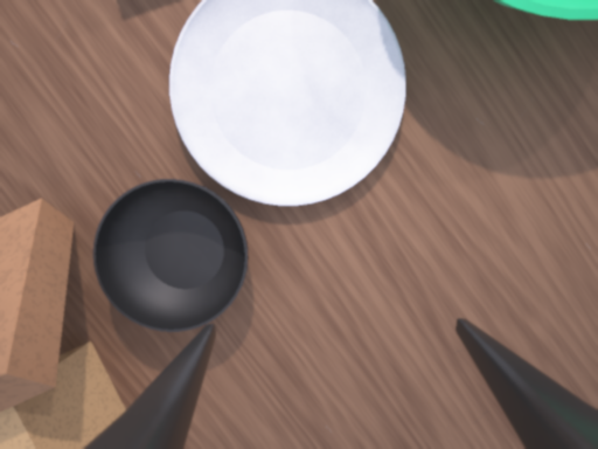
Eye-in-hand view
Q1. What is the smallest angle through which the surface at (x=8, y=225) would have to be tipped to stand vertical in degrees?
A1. 48

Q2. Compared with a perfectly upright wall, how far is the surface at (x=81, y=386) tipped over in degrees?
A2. 0

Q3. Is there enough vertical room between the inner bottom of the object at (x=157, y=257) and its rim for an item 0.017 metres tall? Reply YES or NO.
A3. YES

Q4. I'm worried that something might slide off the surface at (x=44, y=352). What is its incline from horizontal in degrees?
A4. 90

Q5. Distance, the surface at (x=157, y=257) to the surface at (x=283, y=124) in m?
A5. 0.115

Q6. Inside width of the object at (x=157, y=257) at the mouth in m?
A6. 0.084

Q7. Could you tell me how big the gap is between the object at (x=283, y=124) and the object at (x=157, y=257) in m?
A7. 0.009

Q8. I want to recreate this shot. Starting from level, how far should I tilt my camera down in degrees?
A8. 86

